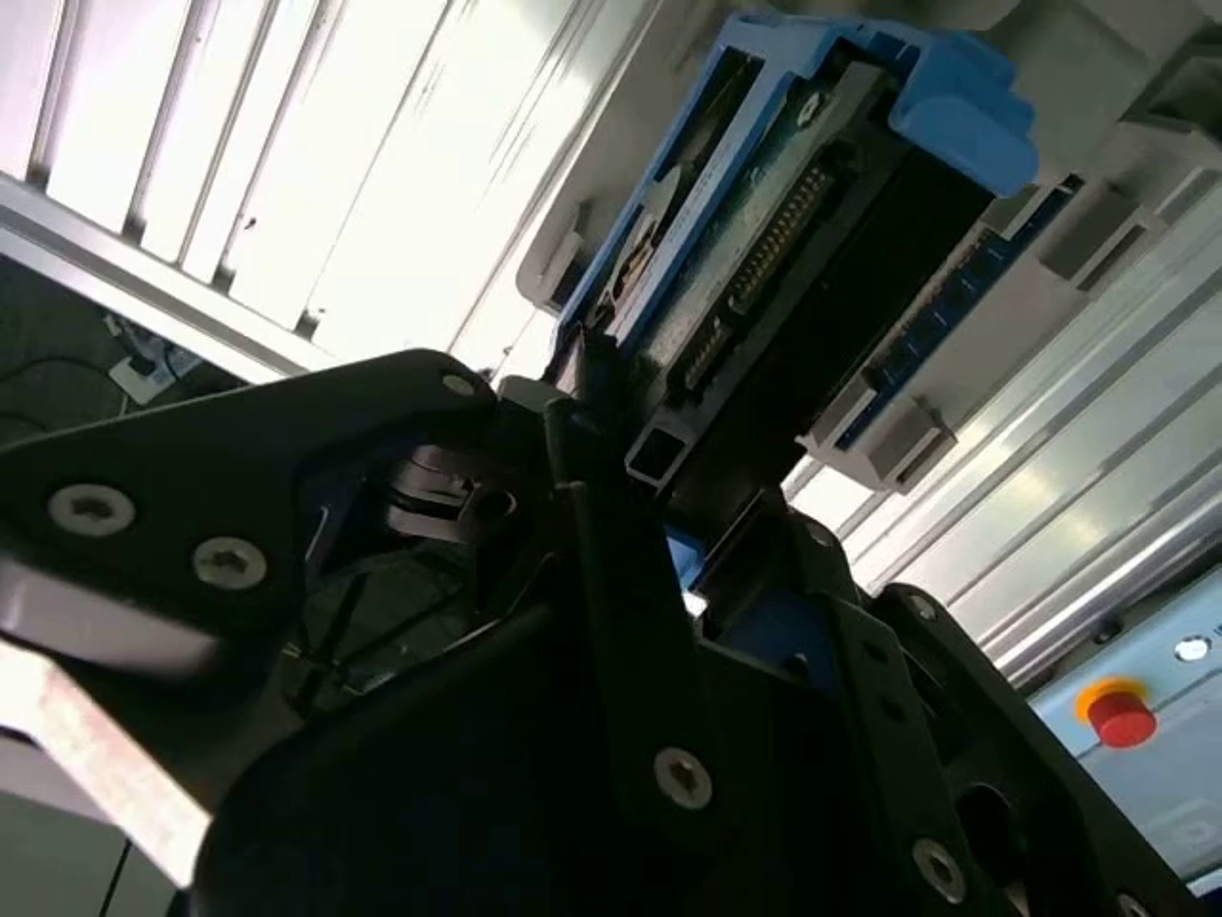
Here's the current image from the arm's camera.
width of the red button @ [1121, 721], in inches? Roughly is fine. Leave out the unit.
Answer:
1
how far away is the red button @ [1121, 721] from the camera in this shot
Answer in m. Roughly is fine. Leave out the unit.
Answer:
0.39
